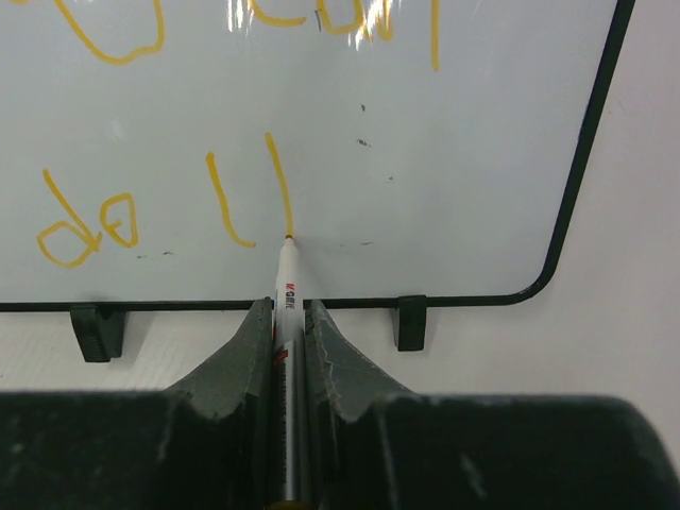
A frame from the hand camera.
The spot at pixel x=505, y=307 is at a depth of 26.3 cm.
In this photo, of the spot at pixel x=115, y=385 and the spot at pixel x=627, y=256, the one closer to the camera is the spot at pixel x=115, y=385.
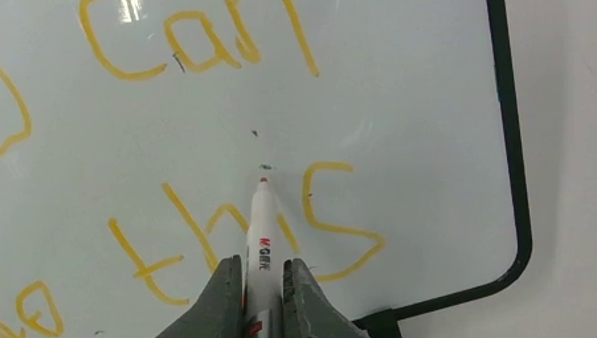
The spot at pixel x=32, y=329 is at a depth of 22.6 cm.
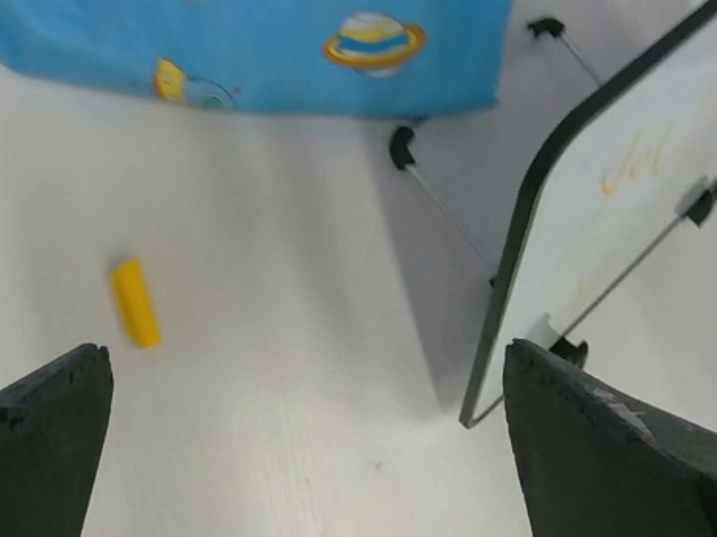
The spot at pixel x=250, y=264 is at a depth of 34.4 cm.
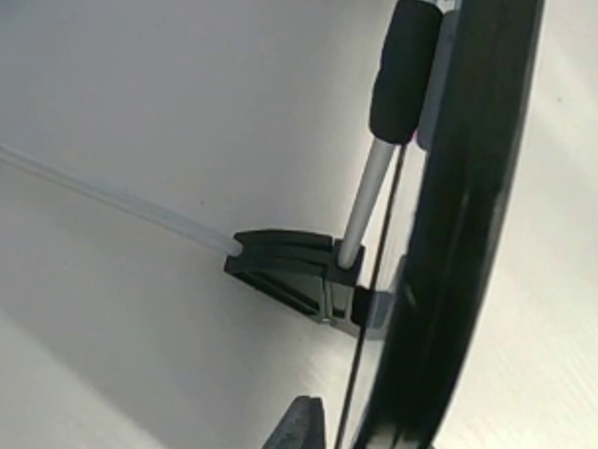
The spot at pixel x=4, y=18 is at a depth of 24.3 cm.
